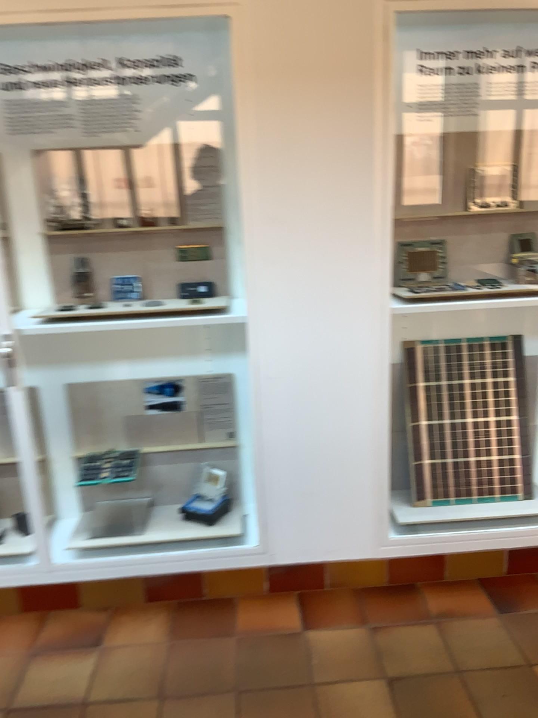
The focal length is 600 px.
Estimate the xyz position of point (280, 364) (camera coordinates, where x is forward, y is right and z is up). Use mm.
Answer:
(2225, 46, -50)

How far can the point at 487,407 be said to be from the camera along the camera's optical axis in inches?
104

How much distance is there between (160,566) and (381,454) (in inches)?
39.3

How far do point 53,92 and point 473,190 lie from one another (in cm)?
169

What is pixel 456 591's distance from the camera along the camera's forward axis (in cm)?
240

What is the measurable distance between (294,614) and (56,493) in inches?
46.0

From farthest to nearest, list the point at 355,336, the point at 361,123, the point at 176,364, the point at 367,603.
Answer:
1. the point at 176,364
2. the point at 367,603
3. the point at 355,336
4. the point at 361,123

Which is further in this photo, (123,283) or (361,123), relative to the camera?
(123,283)

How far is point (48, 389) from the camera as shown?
101 inches

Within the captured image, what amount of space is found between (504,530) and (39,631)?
1.89 meters

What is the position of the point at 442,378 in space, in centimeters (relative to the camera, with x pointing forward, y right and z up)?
(264, 77, -12)

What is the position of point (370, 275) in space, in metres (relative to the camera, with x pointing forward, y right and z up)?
(2.17, 0.37, 0.27)

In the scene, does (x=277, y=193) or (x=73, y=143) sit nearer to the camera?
(x=277, y=193)

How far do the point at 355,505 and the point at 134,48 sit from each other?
192 centimetres

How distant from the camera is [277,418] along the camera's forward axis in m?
2.28

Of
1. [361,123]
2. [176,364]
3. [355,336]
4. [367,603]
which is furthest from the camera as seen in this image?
[176,364]

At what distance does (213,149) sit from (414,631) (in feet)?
6.43

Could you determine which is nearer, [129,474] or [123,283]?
[123,283]

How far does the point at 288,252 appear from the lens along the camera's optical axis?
2.12m

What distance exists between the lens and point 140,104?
7.57 feet

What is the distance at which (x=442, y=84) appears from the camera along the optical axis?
237cm

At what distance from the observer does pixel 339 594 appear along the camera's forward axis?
94.6 inches

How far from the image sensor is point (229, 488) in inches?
107
